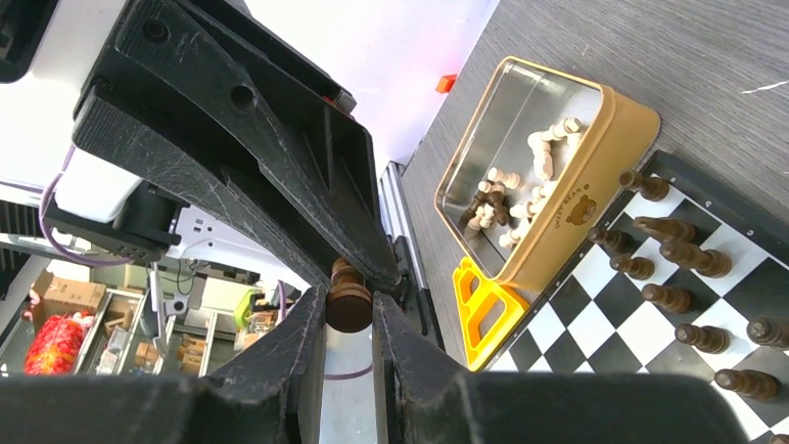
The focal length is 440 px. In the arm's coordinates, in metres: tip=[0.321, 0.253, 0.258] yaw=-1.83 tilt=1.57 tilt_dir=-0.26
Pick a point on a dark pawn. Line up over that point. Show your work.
Dark pawn: at (708, 338)
Going straight down, the gripper lands at: (737, 396)
Error right in the picture ≈ -0.001 m
Error up in the picture ≈ 0.034 m
Picture right, in the arm's axes = (cos(yaw), sin(yaw)) = (cos(-1.83), sin(-1.83)) = (-0.256, -0.967)
Picture up, in the arm's axes = (-sin(yaw), cos(yaw)) = (0.967, -0.256)
Move = error right · picture right + error up · picture up = -0.001 · (-0.256, -0.967) + 0.034 · (0.967, -0.256) = (0.033, -0.008) m
New position = tip + move = (0.321, 0.253) + (0.033, -0.008) = (0.354, 0.245) m
Length of the move = √(0.033² + (-0.008)²) = 0.034 m
Lined up already (within 0.02 m)? 0.034 ≥ 0.02, so no
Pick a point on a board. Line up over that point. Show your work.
Board: at (592, 329)
Going straight down, the gripper lands at: (737, 396)
Error right in the picture ≈ -0.077 m
Error up in the picture ≈ 0.079 m
Picture right, in the arm's axes = (cos(yaw), sin(yaw)) = (cos(-1.83), sin(-1.83)) = (-0.256, -0.967)
Picture up, in the arm's axes = (-sin(yaw), cos(yaw)) = (0.967, -0.256)
Move = error right · picture right + error up · picture up = -0.077 · (-0.256, -0.967) + 0.079 · (0.967, -0.256) = (0.096, 0.054) m
New position = tip + move = (0.321, 0.253) + (0.096, 0.054) = (0.417, 0.307) m
Length of the move = √(0.096² + 0.054²) = 0.110 m
Lined up already (within 0.02 m)? 0.110 ≥ 0.02, so no
